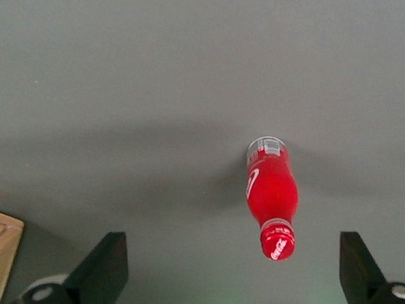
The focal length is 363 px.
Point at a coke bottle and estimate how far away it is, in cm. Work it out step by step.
Position in the image: (268, 209)
Edge pixels: (247, 198), (298, 198)
Apparent size = 298 - 247 = 51 px
Real size ≈ 4.9 cm
Depth = focal length * real size / apparent size = 363 * 4.9 / 51 = 34.9 cm
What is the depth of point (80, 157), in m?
0.445
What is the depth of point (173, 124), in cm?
43.9
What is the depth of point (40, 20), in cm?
39.8
